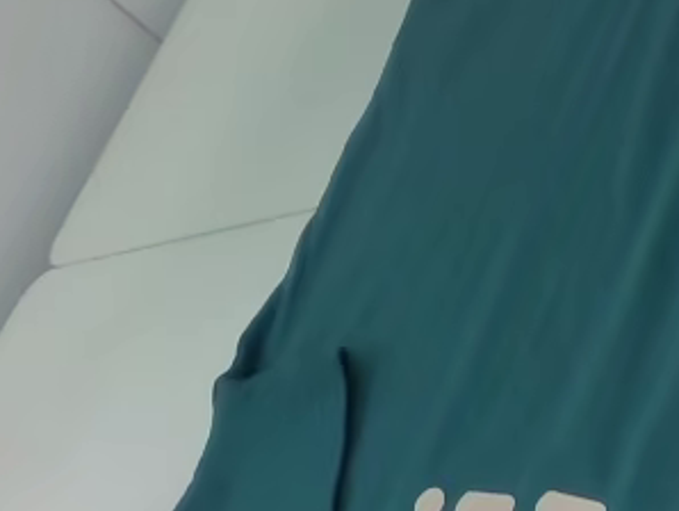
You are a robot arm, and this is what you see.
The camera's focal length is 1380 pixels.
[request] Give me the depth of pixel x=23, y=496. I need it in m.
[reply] 0.770m
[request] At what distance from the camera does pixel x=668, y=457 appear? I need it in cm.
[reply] 42.7cm
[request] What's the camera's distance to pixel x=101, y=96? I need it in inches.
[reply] 40.3in
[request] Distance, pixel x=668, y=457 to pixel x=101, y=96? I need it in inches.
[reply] 26.8in
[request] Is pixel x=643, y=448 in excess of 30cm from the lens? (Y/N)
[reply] Y
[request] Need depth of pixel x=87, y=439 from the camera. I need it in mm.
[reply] 751mm
